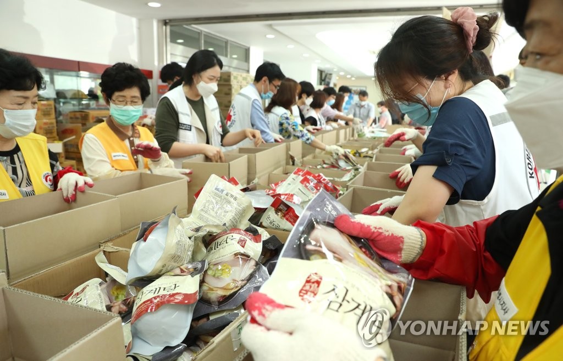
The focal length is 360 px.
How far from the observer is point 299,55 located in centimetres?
1084

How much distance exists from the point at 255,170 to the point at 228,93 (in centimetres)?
540

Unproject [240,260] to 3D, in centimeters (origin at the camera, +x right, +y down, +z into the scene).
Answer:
(-11, 21, 95)

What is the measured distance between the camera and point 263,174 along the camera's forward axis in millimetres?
2205

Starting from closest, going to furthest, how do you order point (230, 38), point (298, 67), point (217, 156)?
point (217, 156), point (230, 38), point (298, 67)

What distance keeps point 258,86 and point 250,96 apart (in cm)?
21

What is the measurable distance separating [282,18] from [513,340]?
5973 mm

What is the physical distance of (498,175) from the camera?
39.8 inches

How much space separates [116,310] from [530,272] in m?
0.89

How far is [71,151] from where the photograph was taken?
16.2 feet

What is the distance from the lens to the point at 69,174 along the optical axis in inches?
54.7

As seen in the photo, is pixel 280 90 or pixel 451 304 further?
pixel 280 90

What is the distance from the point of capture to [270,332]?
0.46 metres

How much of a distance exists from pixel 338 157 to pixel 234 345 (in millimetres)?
1885

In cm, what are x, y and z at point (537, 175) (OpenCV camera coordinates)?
(80, -2, 114)

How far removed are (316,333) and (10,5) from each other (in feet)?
17.3

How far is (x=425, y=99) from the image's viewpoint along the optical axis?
1.14 metres

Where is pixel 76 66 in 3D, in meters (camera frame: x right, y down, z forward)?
(-2.79, -1.56, 4.93)

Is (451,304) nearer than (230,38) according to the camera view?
Yes

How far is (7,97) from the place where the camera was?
1.44 meters

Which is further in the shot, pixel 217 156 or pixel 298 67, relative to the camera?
pixel 298 67

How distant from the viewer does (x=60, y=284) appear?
1.01 meters

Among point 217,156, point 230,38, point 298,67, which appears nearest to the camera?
point 217,156
